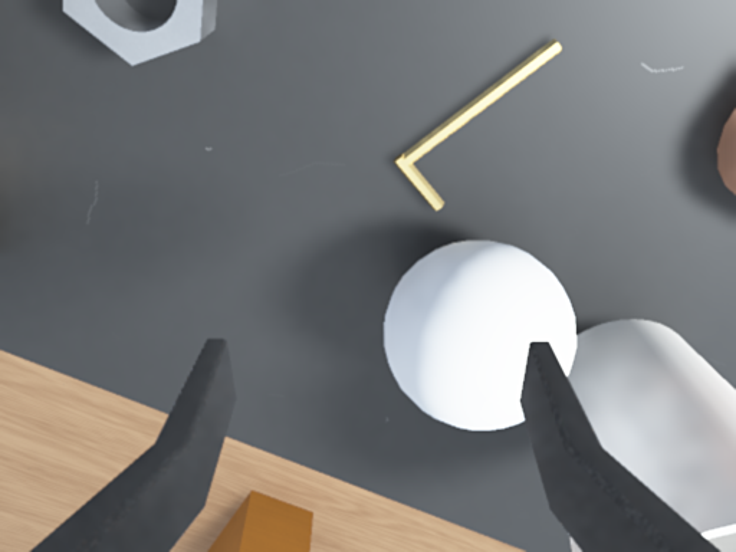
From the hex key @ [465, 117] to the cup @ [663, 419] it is 119 mm.
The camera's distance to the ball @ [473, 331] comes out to 182 mm.
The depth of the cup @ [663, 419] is 196 mm.
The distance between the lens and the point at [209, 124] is 208 mm.
